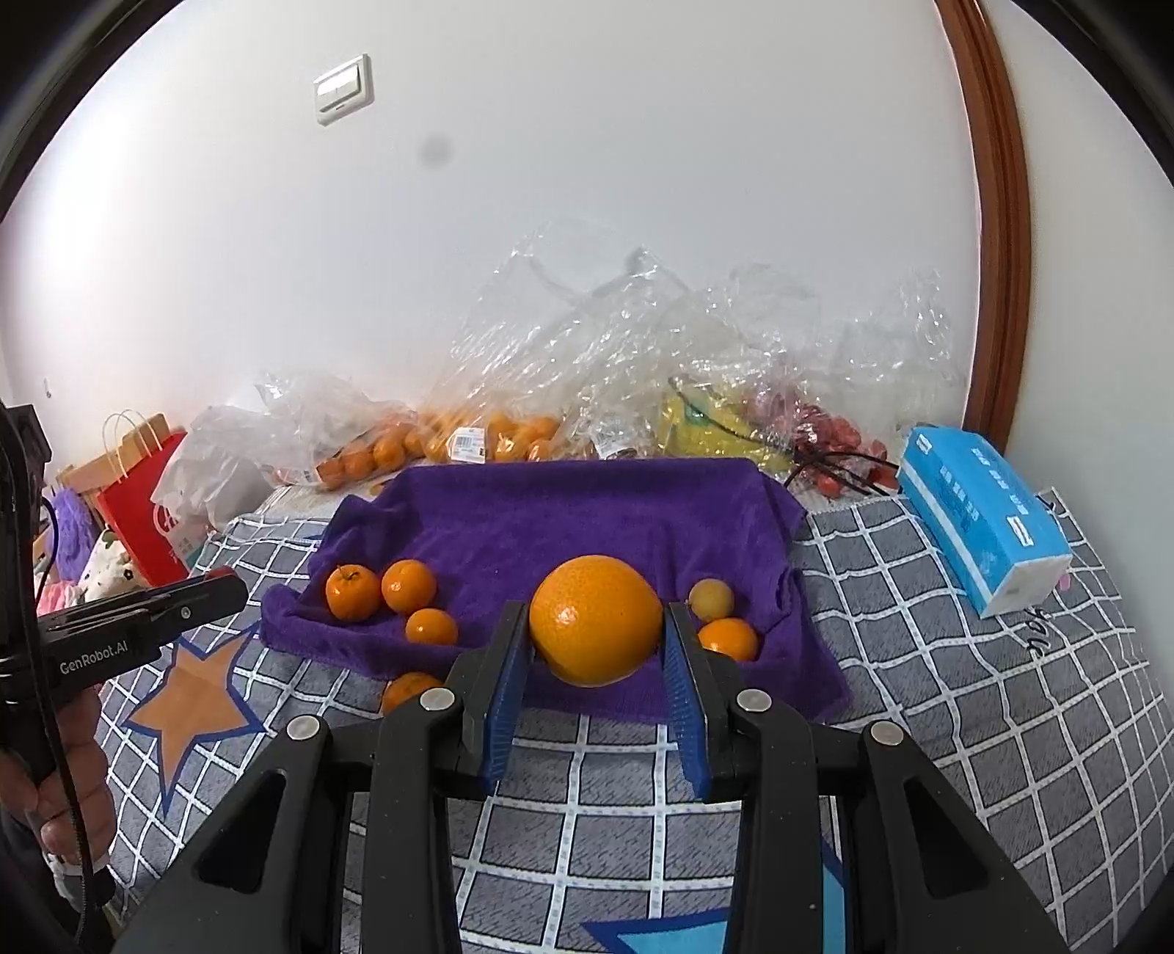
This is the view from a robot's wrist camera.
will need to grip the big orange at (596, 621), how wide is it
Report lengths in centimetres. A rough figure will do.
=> 3 cm.
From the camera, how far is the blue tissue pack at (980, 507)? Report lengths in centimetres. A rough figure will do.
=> 22 cm.
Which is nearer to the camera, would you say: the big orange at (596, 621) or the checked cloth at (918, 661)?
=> The big orange.
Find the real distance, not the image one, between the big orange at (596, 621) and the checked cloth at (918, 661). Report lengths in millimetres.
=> 225 mm.
